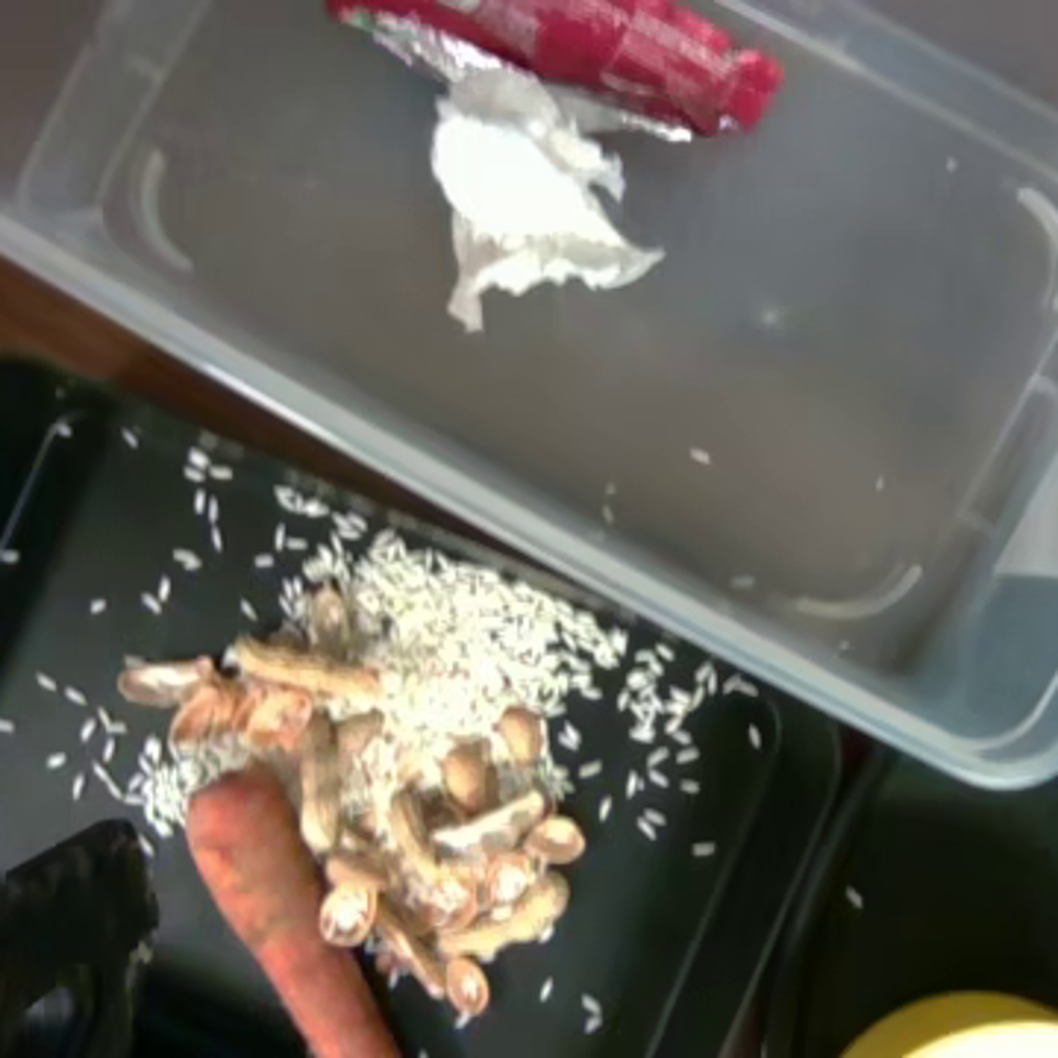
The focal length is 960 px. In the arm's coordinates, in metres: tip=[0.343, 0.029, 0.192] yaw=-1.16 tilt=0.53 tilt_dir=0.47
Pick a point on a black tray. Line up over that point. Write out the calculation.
Black tray: at (42, 515)
Spot straight below the gripper: (637, 687)
Gap right in the picture ≈ -0.189 m
Gap up in the picture ≈ 0.051 m
Picture right, in the arm's axes = (cos(yaw), sin(yaw)) = (cos(-1.16), sin(-1.16)) = (0.399, -0.917)
Picture up, in the arm's axes = (-sin(yaw), cos(yaw)) = (0.917, 0.399)
Move = gap right × picture right + gap up × picture up = -0.189 × (0.399, -0.917) + 0.051 × (0.917, 0.399) = (-0.029, 0.194) m
Goal = tip + move = (0.343, 0.029) + (-0.029, 0.194) = (0.314, 0.223) m
Distance to move = √((-0.029)² + 0.194²) = 0.196 m
Lined up before the move (within 0.02 m)? 0.196 ≥ 0.02, so no
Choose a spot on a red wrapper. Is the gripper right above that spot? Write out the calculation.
Red wrapper: at (630, 48)
Spot straight below the gripper: (637, 687)
Gap right in the picture ≈ -0.004 m
Gap up in the picture ≈ 0.196 m
Picture right, in the arm's axes = (cos(yaw), sin(yaw)) = (cos(-1.16), sin(-1.16)) = (0.399, -0.917)
Picture up, in the arm's axes = (-sin(yaw), cos(yaw)) = (0.917, 0.399)
Move = gap right × picture right + gap up × picture up = -0.004 × (0.399, -0.917) + 0.196 × (0.917, 0.399) = (0.178, 0.082) m
Goal = tip + move = (0.343, 0.029) + (0.178, 0.082) = (0.521, 0.111) m
Distance to move = √(0.178² + 0.082²) = 0.196 m
Lined up (within 0.02 m)? 0.196 ≥ 0.02, so no
